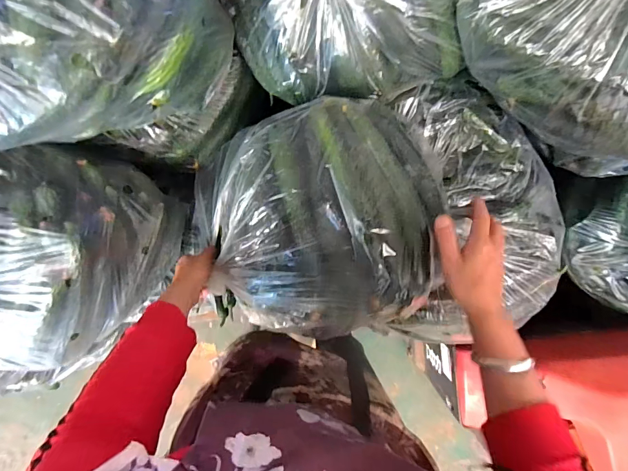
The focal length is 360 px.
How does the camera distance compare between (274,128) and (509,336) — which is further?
(274,128)

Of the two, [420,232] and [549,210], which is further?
[549,210]

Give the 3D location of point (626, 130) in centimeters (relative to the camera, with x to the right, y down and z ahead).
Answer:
(36.4, -12.3, 40.9)

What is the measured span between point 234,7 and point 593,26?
50.5cm

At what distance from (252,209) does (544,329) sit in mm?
683

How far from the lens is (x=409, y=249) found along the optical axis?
1.556ft

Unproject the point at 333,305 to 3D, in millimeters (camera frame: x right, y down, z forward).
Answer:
(29, 100, 526)

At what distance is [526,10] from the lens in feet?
1.346

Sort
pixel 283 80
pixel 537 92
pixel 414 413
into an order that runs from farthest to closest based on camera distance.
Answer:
pixel 414 413
pixel 283 80
pixel 537 92

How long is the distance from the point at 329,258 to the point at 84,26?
1.310 ft

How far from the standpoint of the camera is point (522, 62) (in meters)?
0.428

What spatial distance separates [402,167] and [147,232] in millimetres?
432

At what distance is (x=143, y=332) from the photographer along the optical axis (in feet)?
1.524

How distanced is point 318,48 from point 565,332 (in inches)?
30.55

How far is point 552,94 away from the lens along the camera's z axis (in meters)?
0.435

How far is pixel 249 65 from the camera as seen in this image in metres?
0.642

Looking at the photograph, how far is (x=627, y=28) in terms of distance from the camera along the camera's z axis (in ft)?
1.186

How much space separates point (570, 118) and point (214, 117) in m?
0.545

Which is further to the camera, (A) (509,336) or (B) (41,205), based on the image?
(B) (41,205)

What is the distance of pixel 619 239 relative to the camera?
764 mm

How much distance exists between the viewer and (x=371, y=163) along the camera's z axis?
490mm

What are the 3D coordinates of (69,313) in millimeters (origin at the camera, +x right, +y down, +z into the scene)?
(-375, 119, 574)

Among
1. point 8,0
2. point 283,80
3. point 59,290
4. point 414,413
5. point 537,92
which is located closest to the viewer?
point 8,0
